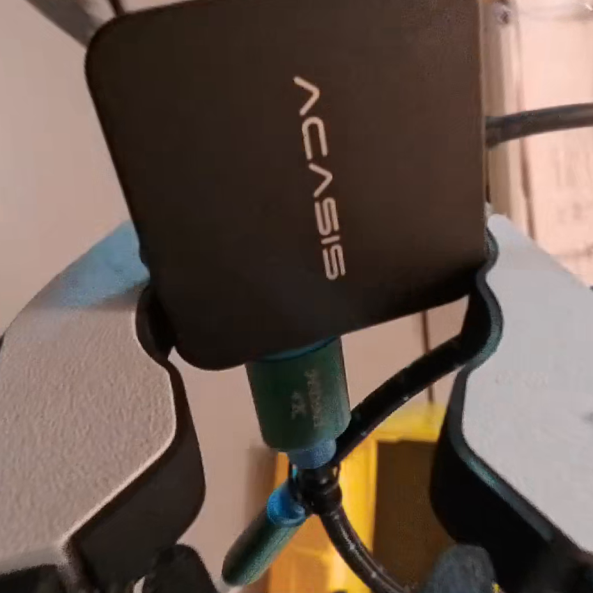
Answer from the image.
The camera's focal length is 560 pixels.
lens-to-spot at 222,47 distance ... 79 millimeters
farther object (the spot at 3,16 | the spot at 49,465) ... the spot at 3,16
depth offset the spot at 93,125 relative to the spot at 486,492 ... 156 millimeters
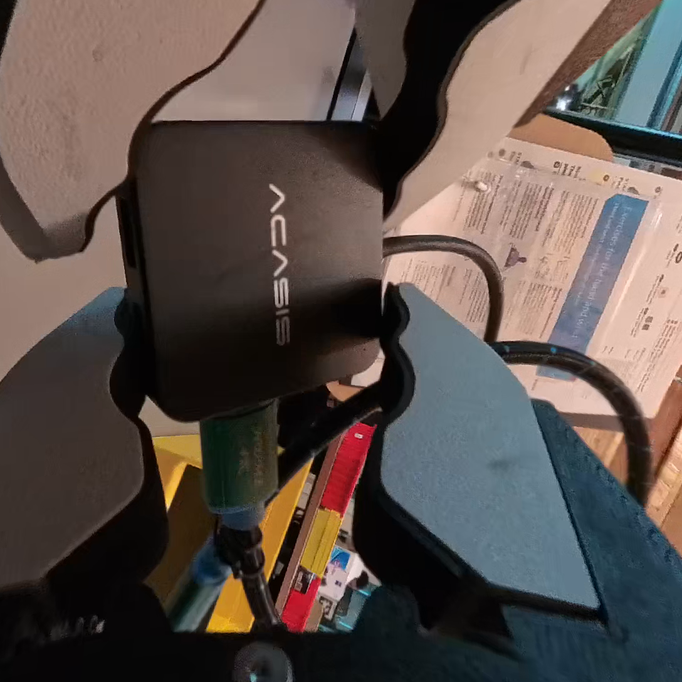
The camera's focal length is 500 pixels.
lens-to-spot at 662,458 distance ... 5444 millimeters
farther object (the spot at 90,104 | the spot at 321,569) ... the spot at 321,569
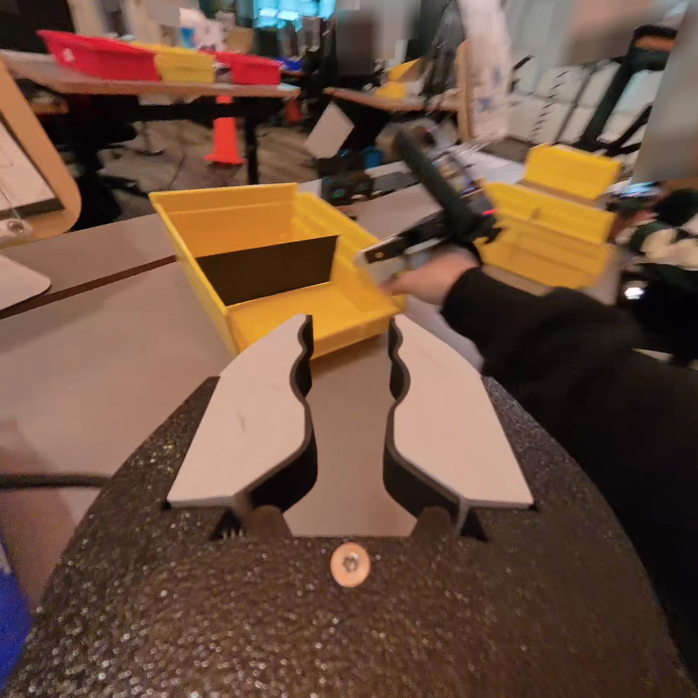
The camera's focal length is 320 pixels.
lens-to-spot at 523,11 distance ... 4878 millimeters
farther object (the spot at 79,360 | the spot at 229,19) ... the spot at 229,19
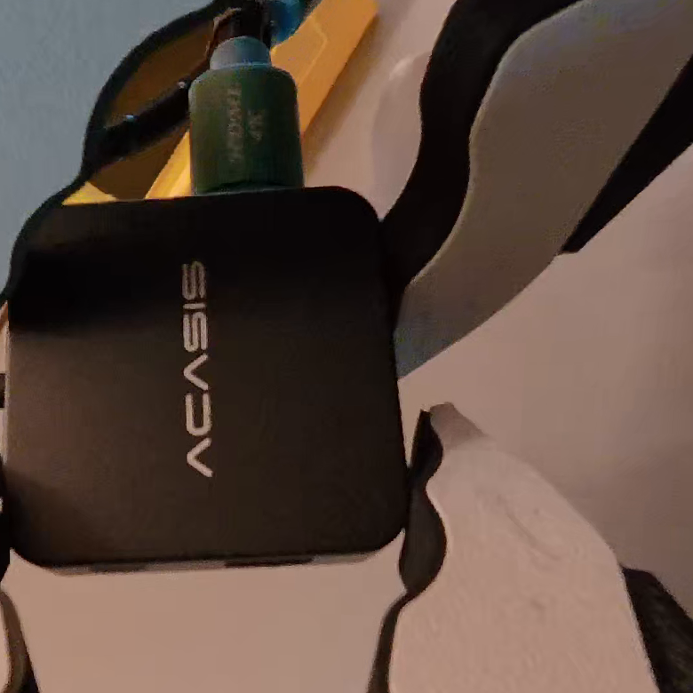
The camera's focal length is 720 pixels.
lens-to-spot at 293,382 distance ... 108 millimeters
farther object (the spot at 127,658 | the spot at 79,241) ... the spot at 127,658
